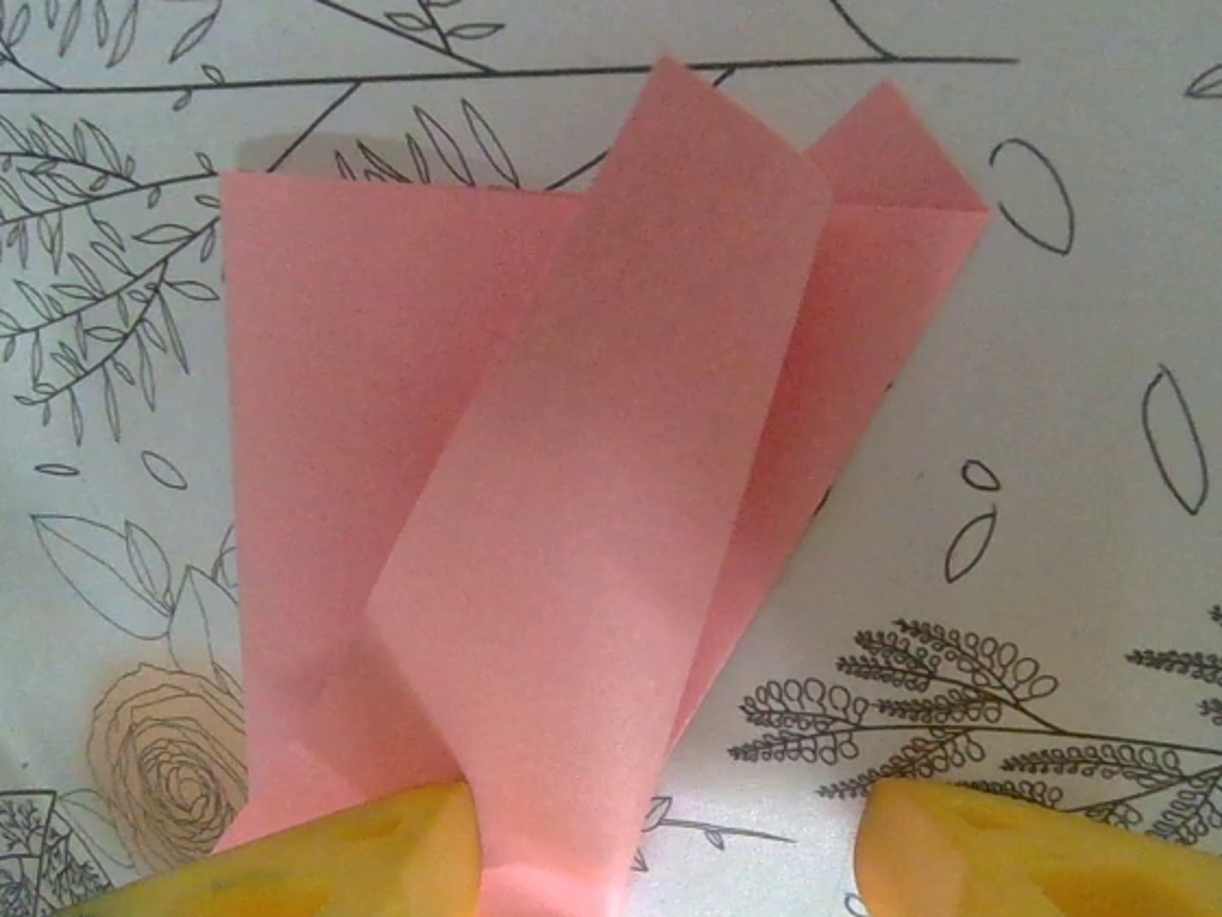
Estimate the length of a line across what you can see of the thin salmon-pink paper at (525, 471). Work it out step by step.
Real span ≈ 7.0 cm
Endpoints: (232, 316), (763, 597)
Apparent span = √((763 − 232)² + (597 − 316)²) = 601 px
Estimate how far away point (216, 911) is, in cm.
6.8
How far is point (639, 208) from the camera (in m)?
0.078
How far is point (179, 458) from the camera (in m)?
0.108
